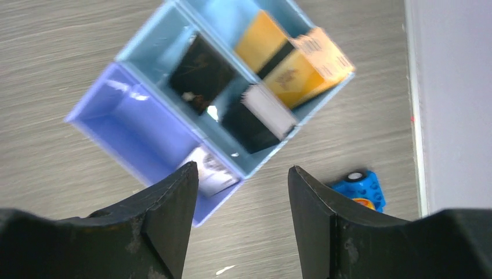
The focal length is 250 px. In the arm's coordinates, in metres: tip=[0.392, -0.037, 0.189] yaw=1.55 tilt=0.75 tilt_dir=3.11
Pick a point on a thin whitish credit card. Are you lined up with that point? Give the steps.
Thin whitish credit card: at (217, 178)
Spot straight below the gripper: (243, 138)
Gap right in the image ≈ -0.027 m
Gap up in the image ≈ -0.041 m
Image right, in the arm's axes = (cos(yaw), sin(yaw)) = (cos(1.55), sin(1.55)) = (0.021, 1.000)
Image up, in the arm's axes = (-sin(yaw), cos(yaw)) = (-1.000, 0.021)
Move = gap right * image right + gap up * image up = -0.027 * (0.021, 1.000) + (-0.041) * (-1.000, 0.021) = (0.040, -0.028) m
New position = tip + move = (0.392, -0.037) + (0.040, -0.028) = (0.432, -0.065) m
Length of the move = sqrt(0.040^2 + (-0.028)^2) = 0.049 m
Lined up (within 0.02 m)? 0.049 >= 0.02, so no
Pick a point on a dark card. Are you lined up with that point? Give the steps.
Dark card: at (202, 75)
Spot straight below the gripper: (243, 138)
Gap right in the image ≈ -0.040 m
Gap up in the image ≈ 0.068 m
Image right, in the arm's axes = (cos(yaw), sin(yaw)) = (cos(1.55), sin(1.55)) = (0.021, 1.000)
Image up, in the arm's axes = (-sin(yaw), cos(yaw)) = (-1.000, 0.021)
Move = gap right * image right + gap up * image up = -0.040 * (0.021, 1.000) + 0.068 * (-1.000, 0.021) = (-0.069, -0.039) m
New position = tip + move = (0.392, -0.037) + (-0.069, -0.039) = (0.323, -0.076) m
Length of the move = sqrt((-0.069)^2 + (-0.039)^2) = 0.079 m
Lined up (within 0.02 m)? 0.079 >= 0.02, so no
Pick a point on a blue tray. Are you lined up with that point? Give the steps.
Blue tray: at (130, 113)
Spot straight below the gripper: (243, 138)
Gap right in the image ≈ -0.140 m
Gap up in the image ≈ 0.029 m
Image right, in the arm's axes = (cos(yaw), sin(yaw)) = (cos(1.55), sin(1.55)) = (0.021, 1.000)
Image up, in the arm's axes = (-sin(yaw), cos(yaw)) = (-1.000, 0.021)
Move = gap right * image right + gap up * image up = -0.140 * (0.021, 1.000) + 0.029 * (-1.000, 0.021) = (-0.032, -0.139) m
New position = tip + move = (0.392, -0.037) + (-0.032, -0.139) = (0.360, -0.176) m
Length of the move = sqrt((-0.032)^2 + (-0.139)^2) = 0.143 m
Lined up (within 0.02 m)? 0.143 >= 0.02, so no
